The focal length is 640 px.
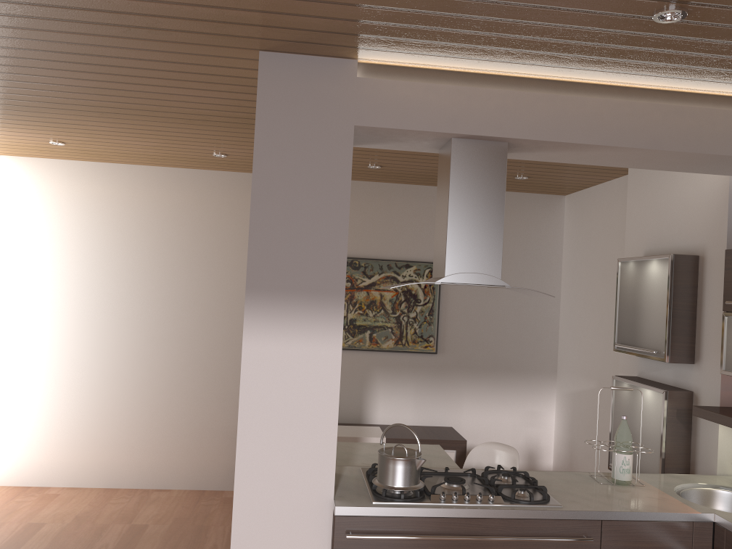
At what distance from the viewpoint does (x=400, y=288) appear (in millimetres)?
5600

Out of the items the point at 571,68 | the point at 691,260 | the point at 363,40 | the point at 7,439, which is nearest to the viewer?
the point at 363,40

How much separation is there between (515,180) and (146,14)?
348 cm

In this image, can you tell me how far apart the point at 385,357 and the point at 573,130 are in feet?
10.6

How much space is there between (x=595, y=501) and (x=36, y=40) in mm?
3027

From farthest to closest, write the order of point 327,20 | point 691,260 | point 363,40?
1. point 691,260
2. point 363,40
3. point 327,20

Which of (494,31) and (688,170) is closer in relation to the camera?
(494,31)

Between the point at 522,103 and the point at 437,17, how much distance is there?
69cm

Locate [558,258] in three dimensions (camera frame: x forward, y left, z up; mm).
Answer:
(5767, -1730, 143)

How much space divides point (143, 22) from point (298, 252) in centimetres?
103

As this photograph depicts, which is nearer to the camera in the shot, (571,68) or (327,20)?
(327,20)

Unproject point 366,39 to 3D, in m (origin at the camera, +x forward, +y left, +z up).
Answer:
(2.42, 0.00, 0.88)

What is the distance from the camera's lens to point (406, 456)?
266 cm

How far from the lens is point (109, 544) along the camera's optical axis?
13.8ft

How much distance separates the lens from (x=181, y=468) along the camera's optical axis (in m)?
5.39

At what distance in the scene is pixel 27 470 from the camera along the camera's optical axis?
526 cm

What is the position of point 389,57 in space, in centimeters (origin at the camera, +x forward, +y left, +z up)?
(259, -10, 87)

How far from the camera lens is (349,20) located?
2.26 meters

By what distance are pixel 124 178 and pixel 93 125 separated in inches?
54.5

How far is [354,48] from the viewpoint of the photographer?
2.52 m

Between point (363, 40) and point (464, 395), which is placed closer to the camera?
point (363, 40)

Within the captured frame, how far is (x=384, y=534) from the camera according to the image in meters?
2.54

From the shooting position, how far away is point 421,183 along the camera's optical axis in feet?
18.2
